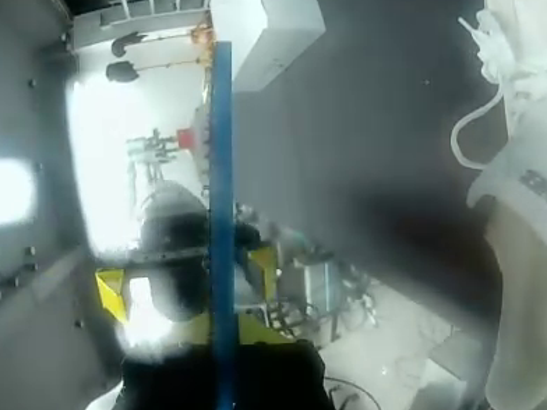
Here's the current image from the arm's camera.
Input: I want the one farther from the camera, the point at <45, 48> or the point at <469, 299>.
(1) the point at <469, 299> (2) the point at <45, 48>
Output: 2
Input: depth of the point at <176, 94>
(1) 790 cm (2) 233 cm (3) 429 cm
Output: 3
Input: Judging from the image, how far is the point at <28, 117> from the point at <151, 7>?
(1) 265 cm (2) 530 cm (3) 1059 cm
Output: 1
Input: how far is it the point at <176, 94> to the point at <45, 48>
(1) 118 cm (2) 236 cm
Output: 2
